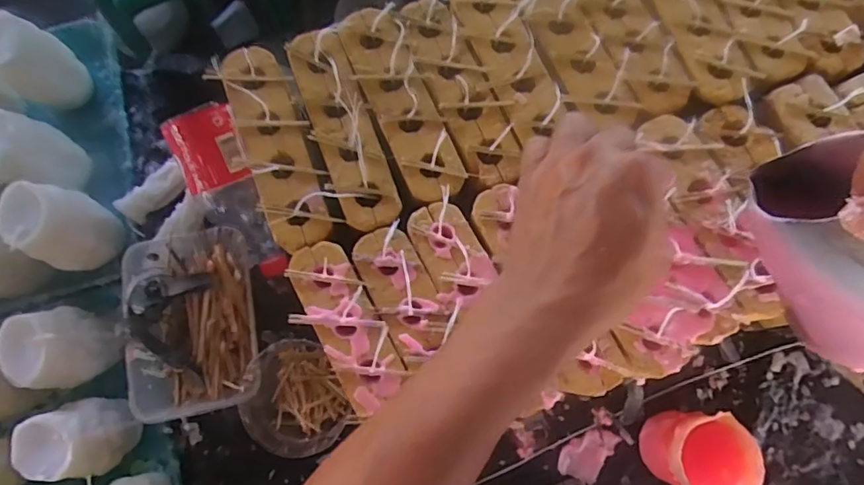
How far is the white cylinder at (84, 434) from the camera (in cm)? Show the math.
Endpoints: (13, 467), (138, 420)
Real size ≈ 13.7 cm
Size in the image = sqrt((138 - 13)^2 + (467 - 420)^2) = 134 px
Focal length ≈ 530 px
Depth = focal length * real size / size in the image = 530 * 13.7 / 134 = 54.2 cm
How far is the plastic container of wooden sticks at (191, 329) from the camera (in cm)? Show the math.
Endpoints: (193, 232), (193, 416)
Real size ≈ 18.1 cm
Size in the image = 416 - 232 = 184 px
Depth = focal length * real size / size in the image = 530 * 18.1 / 184 = 52.1 cm
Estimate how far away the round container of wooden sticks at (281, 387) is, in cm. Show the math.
Endpoints: (294, 338), (294, 459)
Real size ≈ 11.7 cm
Size in the image = 459 - 338 = 121 px
Depth = focal length * real size / size in the image = 530 * 11.7 / 121 = 51.2 cm
